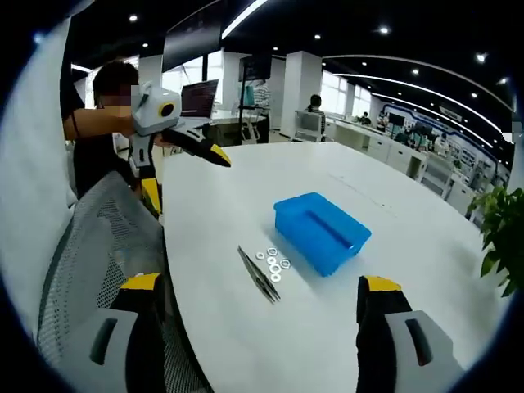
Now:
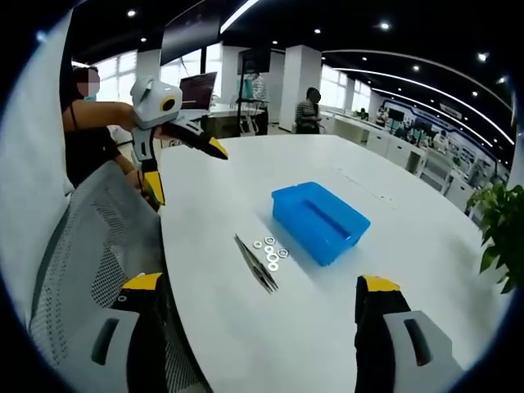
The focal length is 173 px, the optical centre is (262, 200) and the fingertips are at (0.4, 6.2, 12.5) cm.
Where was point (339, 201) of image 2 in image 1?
[340, 211]
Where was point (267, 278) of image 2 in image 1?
[270, 289]
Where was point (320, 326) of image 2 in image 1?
[321, 334]
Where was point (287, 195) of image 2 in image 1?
[290, 206]
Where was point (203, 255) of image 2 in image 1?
[207, 266]
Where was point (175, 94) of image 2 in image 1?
[174, 99]
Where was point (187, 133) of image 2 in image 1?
[188, 139]
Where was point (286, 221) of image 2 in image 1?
[288, 232]
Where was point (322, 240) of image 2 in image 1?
[324, 250]
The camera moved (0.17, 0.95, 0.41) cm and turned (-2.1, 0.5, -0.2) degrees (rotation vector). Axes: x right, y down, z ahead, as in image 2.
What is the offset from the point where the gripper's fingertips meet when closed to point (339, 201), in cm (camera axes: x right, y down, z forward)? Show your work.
Match in image 1: (340, 211)
Lens distortion: small
Corrected for the turn = (340, 211) rotated by (2.1, -0.5, 0.2) degrees = (338, 205)
Shift in y = 205 − 201 = 4 px, too small to triangulate
Depth ≈ 32.8 cm
Right of the camera ≈ 15.5 cm
Down from the camera ≈ 0.2 cm
From the fingertips = (right, down, depth) − fingertips = (15.5, 0.2, 32.8) − (0.4, 6.2, 12.5) = (15.1, -6.0, 20.3) cm
Between the fingers? no
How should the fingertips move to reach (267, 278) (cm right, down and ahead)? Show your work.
Match in image 1: (270, 289)
Lens distortion: small
Corrected for the turn = (270, 289) rotated by (2.1, -0.5, 0.2) degrees = (268, 281)
Shift in y = 281 − 278 = 3 px, too small to triangulate
Depth ≈ 23.3 cm
Right of the camera ≈ 0.7 cm
Down from the camera ≈ 11.5 cm
From the fingertips = (right, down, depth) − fingertips = (0.7, 11.5, 23.3) − (0.4, 6.2, 12.5) = (0.3, 5.3, 10.8) cm
Between the fingers? no
